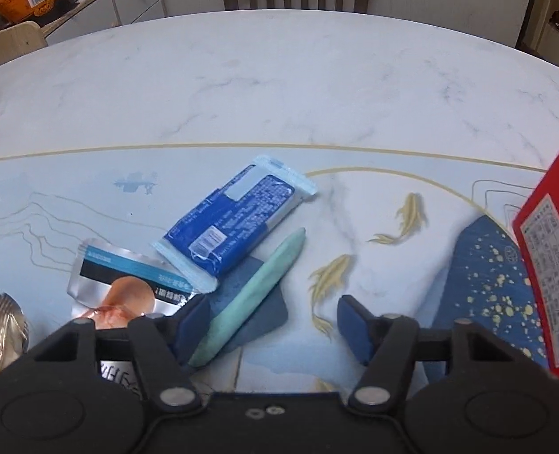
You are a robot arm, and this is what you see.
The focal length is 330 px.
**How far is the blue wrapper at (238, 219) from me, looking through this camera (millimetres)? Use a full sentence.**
From the viewpoint of this photo, the blue wrapper at (238, 219) is 186 millimetres away.

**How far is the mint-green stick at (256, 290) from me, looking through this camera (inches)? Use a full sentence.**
Relative to the camera, the mint-green stick at (256, 290) sits at a depth of 6.7 inches.

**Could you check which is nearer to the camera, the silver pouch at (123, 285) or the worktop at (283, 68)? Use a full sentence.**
For the silver pouch at (123, 285) versus the worktop at (283, 68), closer to the camera is the silver pouch.

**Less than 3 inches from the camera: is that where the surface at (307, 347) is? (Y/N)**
N

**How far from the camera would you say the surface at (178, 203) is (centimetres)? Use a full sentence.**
Seen from the camera, the surface at (178, 203) lies at a depth of 21.3 centimetres.

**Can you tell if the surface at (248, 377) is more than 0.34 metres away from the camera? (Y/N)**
N

